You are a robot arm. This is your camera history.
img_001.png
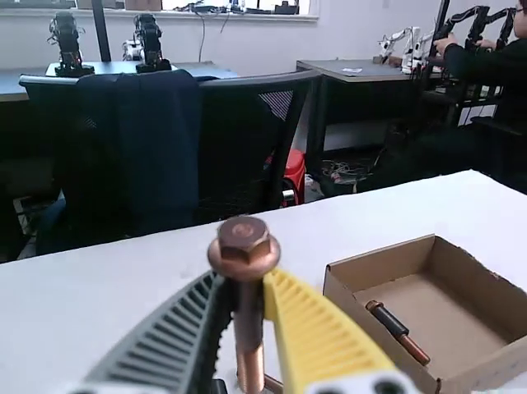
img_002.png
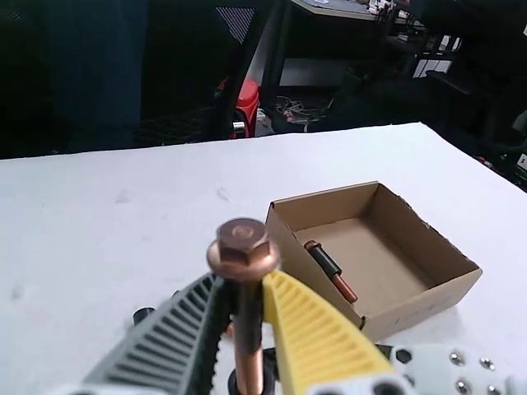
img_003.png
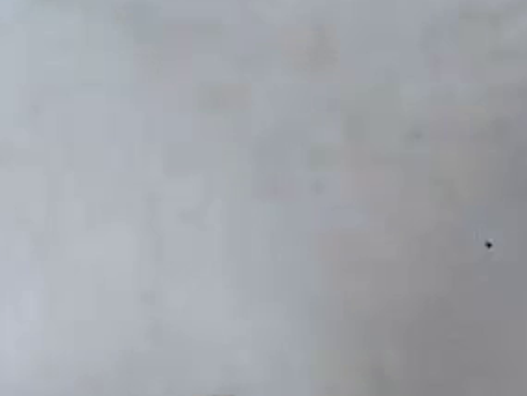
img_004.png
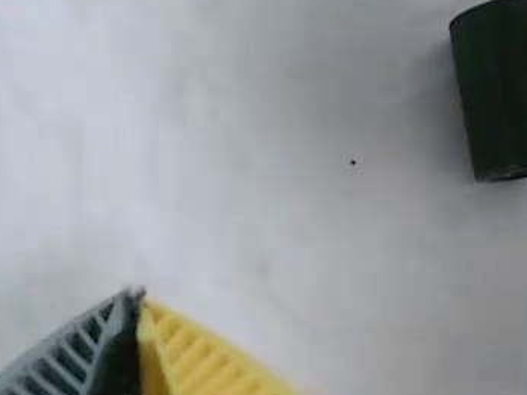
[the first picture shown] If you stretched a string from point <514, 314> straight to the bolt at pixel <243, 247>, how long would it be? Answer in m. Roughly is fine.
The distance is about 0.45 m.
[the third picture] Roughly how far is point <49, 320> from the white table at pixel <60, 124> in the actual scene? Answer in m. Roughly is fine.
roughly 0.04 m
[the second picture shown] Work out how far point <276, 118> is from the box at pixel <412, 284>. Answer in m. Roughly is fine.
It's about 1.80 m.
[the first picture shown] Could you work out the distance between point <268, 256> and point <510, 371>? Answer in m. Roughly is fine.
The distance is about 0.39 m.
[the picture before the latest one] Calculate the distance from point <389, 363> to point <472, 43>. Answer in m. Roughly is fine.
About 0.06 m, straight-line.
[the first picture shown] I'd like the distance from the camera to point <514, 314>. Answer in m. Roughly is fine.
0.43 m or so.
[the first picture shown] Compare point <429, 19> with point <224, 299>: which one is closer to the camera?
Should be point <224, 299>.
